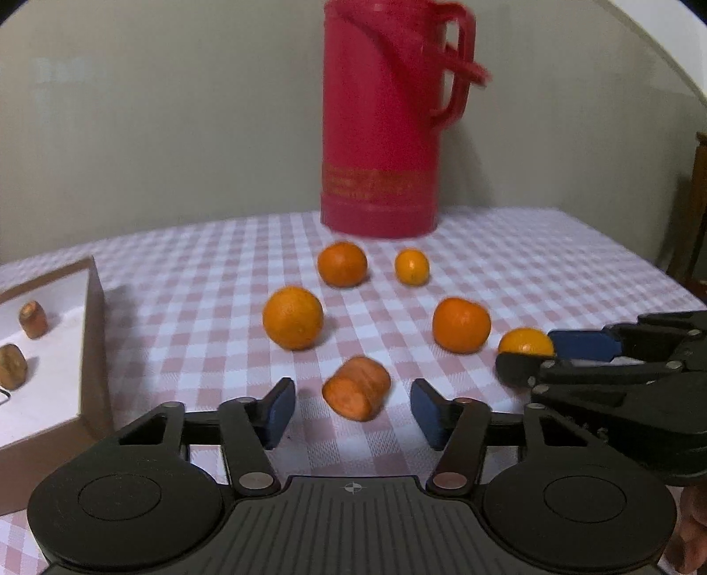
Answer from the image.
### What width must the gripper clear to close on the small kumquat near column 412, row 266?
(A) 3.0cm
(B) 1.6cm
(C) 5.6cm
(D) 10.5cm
(A) 3.0cm

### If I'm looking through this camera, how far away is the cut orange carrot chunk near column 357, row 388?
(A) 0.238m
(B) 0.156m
(B) 0.156m

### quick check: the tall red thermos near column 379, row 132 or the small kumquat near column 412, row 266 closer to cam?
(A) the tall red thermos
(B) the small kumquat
(B) the small kumquat

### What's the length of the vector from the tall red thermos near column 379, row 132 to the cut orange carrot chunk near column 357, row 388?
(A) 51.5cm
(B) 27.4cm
(B) 27.4cm

